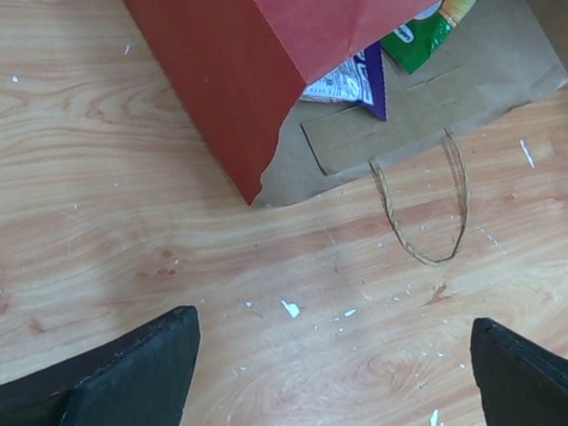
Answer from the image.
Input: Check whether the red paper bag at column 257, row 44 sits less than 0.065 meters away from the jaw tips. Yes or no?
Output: no
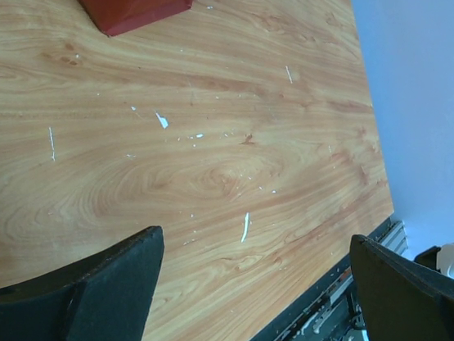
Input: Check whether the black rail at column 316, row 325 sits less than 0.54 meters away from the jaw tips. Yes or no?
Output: yes
